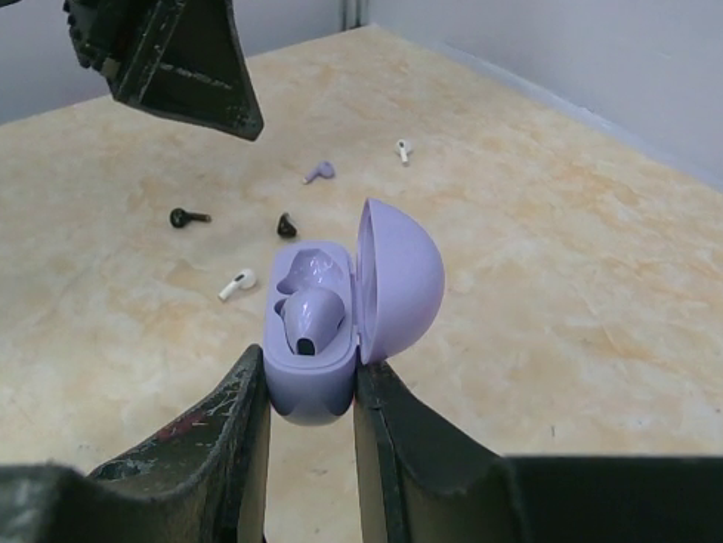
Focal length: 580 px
farther from lens, the spot at pixel 258,449 or the spot at pixel 719,125: The spot at pixel 719,125.
closer to viewer the spot at pixel 667,432 vs the spot at pixel 256,54: The spot at pixel 667,432.
sensor-to-spot at pixel 277,536 distance: 12 inches.
depth to the spot at pixel 240,395: 4 inches.
the spot at pixel 428,9 camera range: 31 inches.
3D distance between the spot at pixel 428,9 and the spot at pixel 240,395: 31 inches.
estimated 3D distance, the spot at pixel 667,432 to the spot at pixel 719,125: 13 inches.
